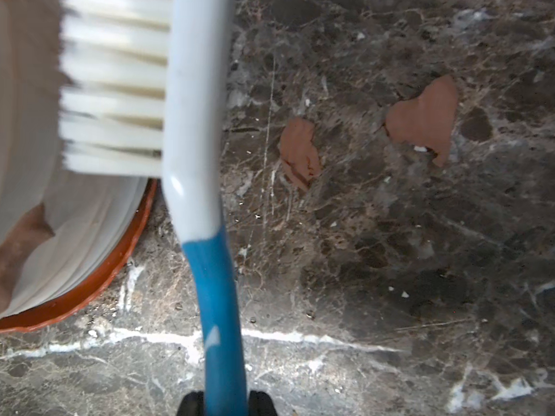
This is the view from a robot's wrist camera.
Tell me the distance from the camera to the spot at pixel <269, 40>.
approximately 19.9 cm
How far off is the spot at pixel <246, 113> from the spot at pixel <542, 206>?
approximately 16.6 cm
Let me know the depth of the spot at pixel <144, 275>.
approximately 19.6 cm
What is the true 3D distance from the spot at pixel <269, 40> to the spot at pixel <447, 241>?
approximately 14.8 cm
